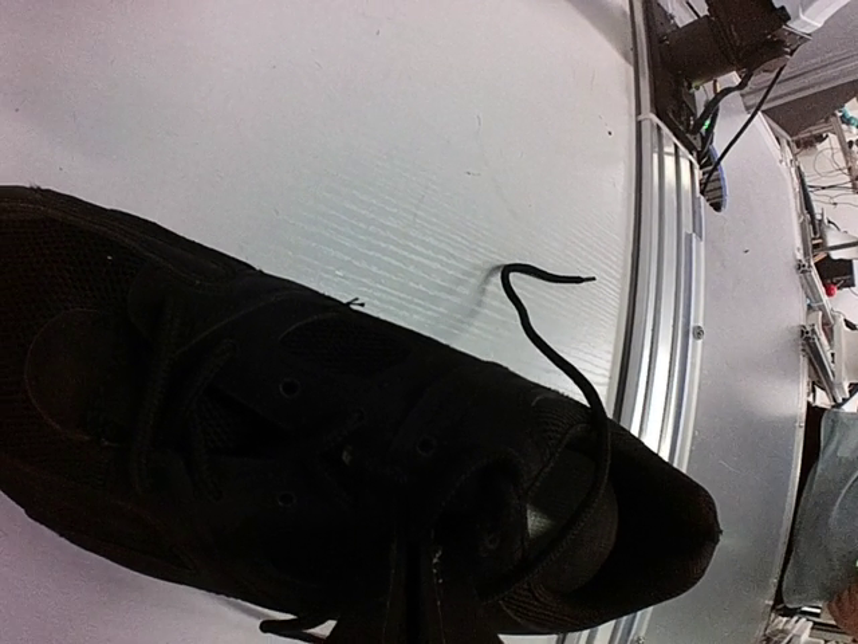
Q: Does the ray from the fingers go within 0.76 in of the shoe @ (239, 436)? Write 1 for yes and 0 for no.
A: 0
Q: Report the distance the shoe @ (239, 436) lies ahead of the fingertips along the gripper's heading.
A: approx. 0.5 cm
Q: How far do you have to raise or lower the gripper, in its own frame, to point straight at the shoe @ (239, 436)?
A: 2.7 cm up
